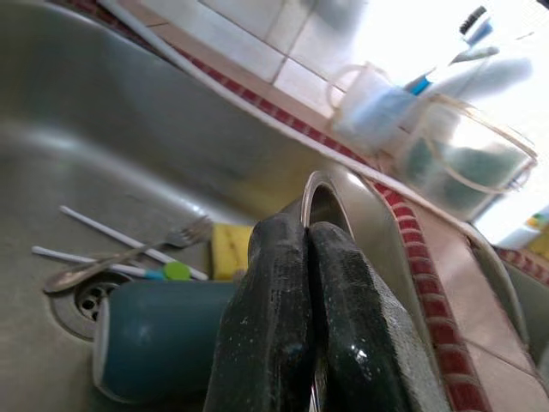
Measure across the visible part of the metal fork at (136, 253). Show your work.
Physical size ≈ 17.1 cm
Opposite edges: (43, 290), (211, 225)
Size in the image = √((211 - 43)² + (290 - 225)²) = 180 px
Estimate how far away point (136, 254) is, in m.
0.331
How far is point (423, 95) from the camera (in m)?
0.346
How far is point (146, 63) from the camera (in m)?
0.326
